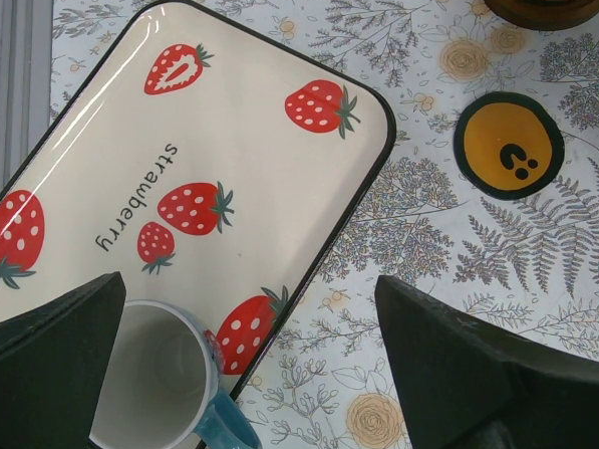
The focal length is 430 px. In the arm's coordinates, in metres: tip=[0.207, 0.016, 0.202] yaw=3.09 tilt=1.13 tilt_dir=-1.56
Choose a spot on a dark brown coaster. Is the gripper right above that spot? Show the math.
Dark brown coaster: at (534, 14)
Where the gripper would land: (282, 317)
Gap right in the picture ~ 0.215 m
Gap up in the picture ~ 0.245 m
Picture right, in the arm's axes = (cos(yaw), sin(yaw)) = (cos(3.09), sin(3.09)) = (-0.999, 0.052)
Picture up, in the arm's axes = (-sin(yaw), cos(yaw)) = (-0.052, -0.999)
Move = gap right * picture right + gap up * picture up = 0.215 * (-0.999, 0.052) + 0.245 * (-0.052, -0.999) = (-0.228, -0.234) m
Goal = tip + move = (0.207, 0.016) + (-0.228, -0.234) = (-0.021, -0.218) m
Length of the move = sqrt((-0.228)**2 + (-0.234)**2) = 0.327 m
Lined up (within 0.02 m)? 0.327 >= 0.02, so no
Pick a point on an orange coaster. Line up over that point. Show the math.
Orange coaster: at (507, 140)
Where the gripper would land: (282, 317)
Gap right in the picture ~ 0.182 m
Gap up in the picture ~ 0.139 m
Picture right, in the arm's axes = (cos(yaw), sin(yaw)) = (cos(3.09), sin(3.09)) = (-0.999, 0.052)
Picture up, in the arm's axes = (-sin(yaw), cos(yaw)) = (-0.052, -0.999)
Move = gap right * picture right + gap up * picture up = 0.182 * (-0.999, 0.052) + 0.139 * (-0.052, -0.999) = (-0.189, -0.129) m
Goal = tip + move = (0.207, 0.016) + (-0.189, -0.129) = (0.018, -0.113) m
Length of the move = sqrt((-0.189)**2 + (-0.129)**2) = 0.229 m
Already lined up (within 0.02 m)? 0.229 >= 0.02, so no
